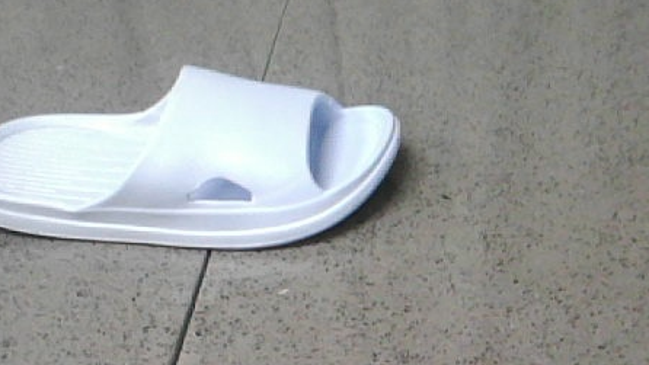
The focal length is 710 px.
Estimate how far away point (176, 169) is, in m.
0.354
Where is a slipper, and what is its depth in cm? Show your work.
Location: (233, 162)
Edge pixels: (175, 244), (188, 67)
Apparent span = sqrt((188 - 175)^2 + (244 - 67)^2) = 177 px
True span ≈ 9.6 cm
Distance from the camera = focal length * true span / apparent span = 710 * 9.6 / 177 = 38.5 cm
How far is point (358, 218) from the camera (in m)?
0.383
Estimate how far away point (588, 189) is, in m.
0.391
